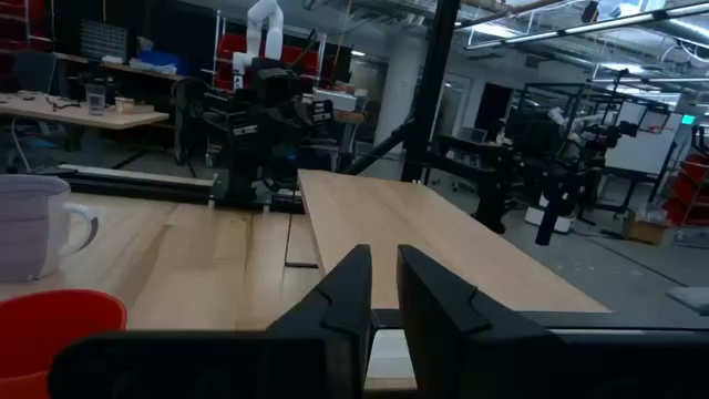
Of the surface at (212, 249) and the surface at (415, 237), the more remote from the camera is the surface at (212, 249).
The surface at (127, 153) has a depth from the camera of 366.2 centimetres.
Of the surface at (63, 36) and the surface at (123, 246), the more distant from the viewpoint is the surface at (63, 36).
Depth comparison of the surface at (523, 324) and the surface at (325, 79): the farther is the surface at (325, 79).
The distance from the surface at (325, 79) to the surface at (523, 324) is 383.9 centimetres.
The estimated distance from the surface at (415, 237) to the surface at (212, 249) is 34.8 centimetres.
